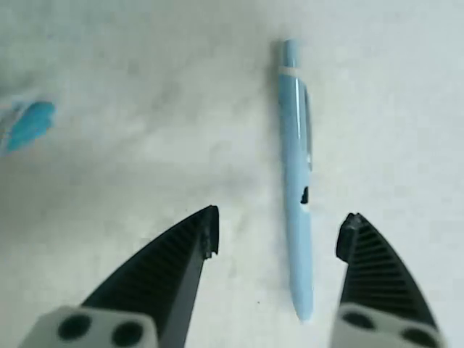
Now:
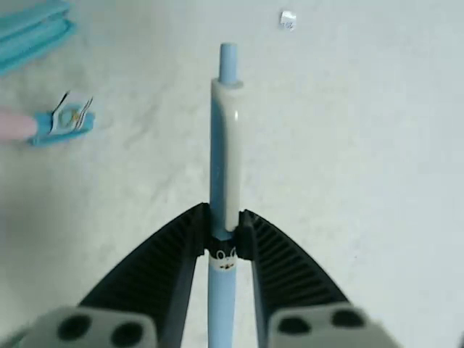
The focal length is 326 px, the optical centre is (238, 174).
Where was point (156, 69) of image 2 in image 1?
[178, 27]
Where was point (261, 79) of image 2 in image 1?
[363, 72]
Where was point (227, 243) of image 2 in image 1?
moved
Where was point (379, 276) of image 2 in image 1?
out of view
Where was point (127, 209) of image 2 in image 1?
[106, 246]
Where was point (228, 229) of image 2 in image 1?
moved
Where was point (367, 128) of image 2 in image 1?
out of view
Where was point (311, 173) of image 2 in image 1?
[402, 236]
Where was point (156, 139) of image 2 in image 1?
[163, 149]
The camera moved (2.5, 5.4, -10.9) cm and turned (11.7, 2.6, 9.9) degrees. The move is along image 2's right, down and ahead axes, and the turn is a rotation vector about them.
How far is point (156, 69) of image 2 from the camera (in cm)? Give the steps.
Match in image 1: (178, 27)
Lens distortion: small
With the camera's turn undone = (178, 27) rotated by (-11.7, -2.6, -9.9) degrees = (149, 113)
Parallax in y = 113 − 69 = 44 px
Pixels from centre = 113 − 174 = -61 px
Depth = (focal length × move down − pixels from centre × move ahead) ÷ parallax = (326 × 5.4 − (-61) × (-10.9)) ÷ 44 = (1760.4 − 664.9) ÷ 44 = 1095.5 ÷ 44 = 24.9 cm
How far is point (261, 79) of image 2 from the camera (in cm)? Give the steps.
Match in image 1: (363, 72)
Lens distortion: small
With the camera's turn undone = (363, 72) rotated by (-11.7, -2.6, -9.9) degrees = (328, 125)
Parallax in x = 328 − 261 = 67 px
Pixels from centre = 328 − 238 = 90 px
Depth = (focal length × move right − pixels from centre × move ahead) ÷ parallax = (326 × 2.5 − 90 × (-10.9)) ÷ 67 = (815 − (-981)) ÷ 67 = 1796 ÷ 67 = 26.8 cm
